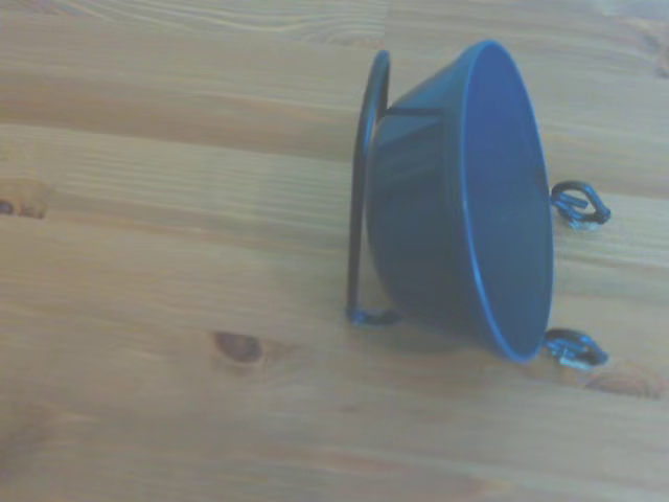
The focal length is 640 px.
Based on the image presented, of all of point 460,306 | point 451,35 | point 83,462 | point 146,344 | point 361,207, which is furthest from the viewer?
point 451,35

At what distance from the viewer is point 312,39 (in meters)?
0.40

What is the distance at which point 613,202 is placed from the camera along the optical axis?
0.34 metres

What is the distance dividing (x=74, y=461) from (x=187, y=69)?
22.8 cm

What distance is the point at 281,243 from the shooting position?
337mm

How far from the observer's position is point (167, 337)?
1.042 feet

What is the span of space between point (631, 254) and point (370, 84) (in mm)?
187

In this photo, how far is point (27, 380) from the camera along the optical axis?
0.31m

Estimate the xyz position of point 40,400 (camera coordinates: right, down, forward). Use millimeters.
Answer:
(-138, 69, 307)

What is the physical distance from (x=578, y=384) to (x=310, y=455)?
128mm

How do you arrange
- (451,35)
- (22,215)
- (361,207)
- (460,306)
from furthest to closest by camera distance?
1. (451,35)
2. (22,215)
3. (361,207)
4. (460,306)

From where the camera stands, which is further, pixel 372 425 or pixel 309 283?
pixel 309 283

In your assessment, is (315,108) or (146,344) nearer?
(146,344)

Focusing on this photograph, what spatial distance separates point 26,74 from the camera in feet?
1.29

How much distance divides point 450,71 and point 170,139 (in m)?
0.18

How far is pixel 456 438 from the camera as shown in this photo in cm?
29.3

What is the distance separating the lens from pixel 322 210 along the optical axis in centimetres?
34.4

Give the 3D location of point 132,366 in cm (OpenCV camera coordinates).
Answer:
(-9.7, 5.4, 31.2)

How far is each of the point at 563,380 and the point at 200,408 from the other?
0.560 ft

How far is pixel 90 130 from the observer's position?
0.37 meters

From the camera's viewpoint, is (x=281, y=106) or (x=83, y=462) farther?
(x=281, y=106)

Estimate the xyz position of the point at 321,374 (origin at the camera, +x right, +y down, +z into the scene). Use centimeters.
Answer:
(-0.5, 5.8, 30.7)
